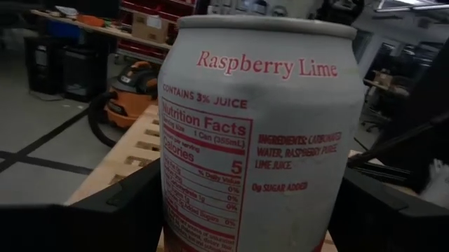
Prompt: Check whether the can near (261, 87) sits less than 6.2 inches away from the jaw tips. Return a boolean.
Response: true

